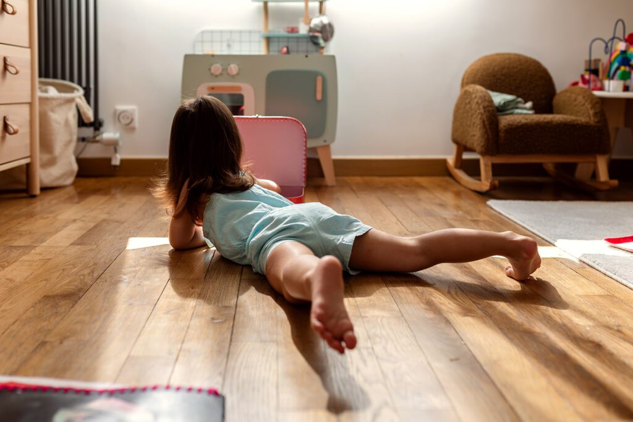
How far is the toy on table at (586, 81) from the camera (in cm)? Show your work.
Edge pixels: (571, 82), (602, 89)
True size ≈ 14.2 cm
Size in the image = √((602 - 571)² + (89 - 82)²) = 32 px
Focal length ≈ 680 px
Distance from the camera = focal length × true size / size in the image = 680 × 14.2 / 32 = 301.8 cm
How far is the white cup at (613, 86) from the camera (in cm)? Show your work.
Edge pixels: (603, 86), (624, 86)
True size ≈ 8.9 cm
Size in the image = 624 - 603 = 21 px
Distance from the camera = focal length × true size / size in the image = 680 × 8.9 / 21 = 288.2 cm
